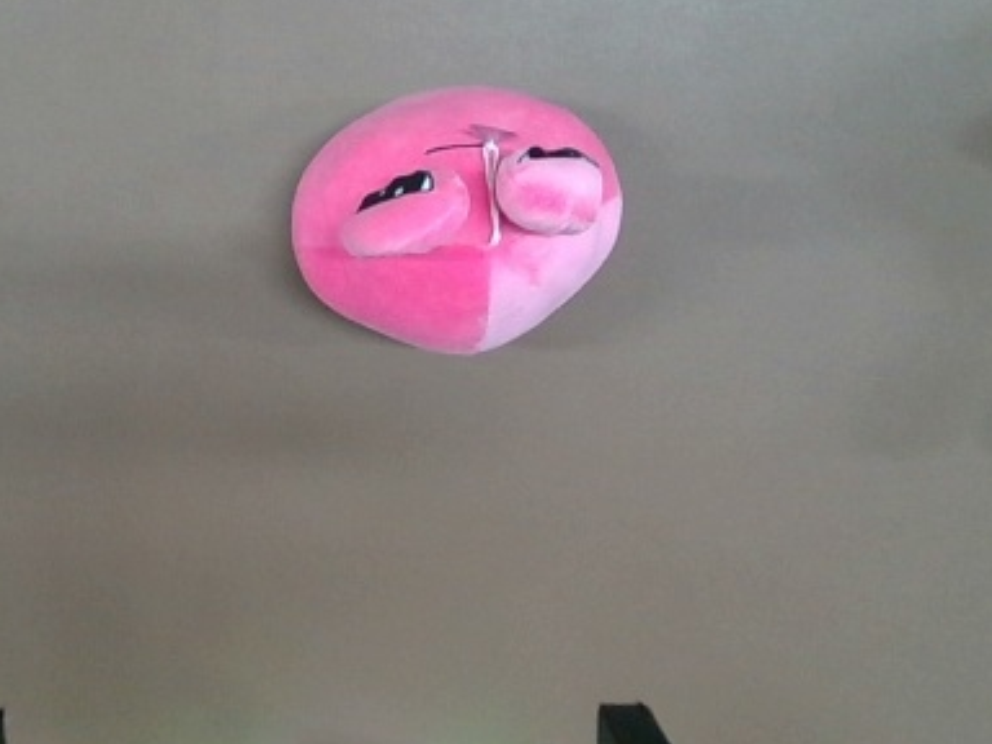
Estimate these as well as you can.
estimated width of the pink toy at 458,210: 16.4 cm
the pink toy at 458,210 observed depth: 47.1 cm
